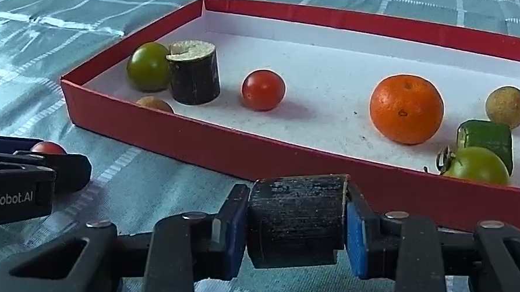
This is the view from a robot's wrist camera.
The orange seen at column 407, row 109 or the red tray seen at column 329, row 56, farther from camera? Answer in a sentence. Of the two, the orange seen at column 407, row 109 and the red tray seen at column 329, row 56, the farther is the red tray.
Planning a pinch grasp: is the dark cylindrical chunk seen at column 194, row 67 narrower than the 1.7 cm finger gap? No
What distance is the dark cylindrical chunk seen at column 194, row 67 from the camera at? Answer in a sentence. The dark cylindrical chunk seen at column 194, row 67 has a depth from the camera of 28.1 cm.
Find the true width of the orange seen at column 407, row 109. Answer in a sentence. The orange seen at column 407, row 109 measures 4.4 cm across.
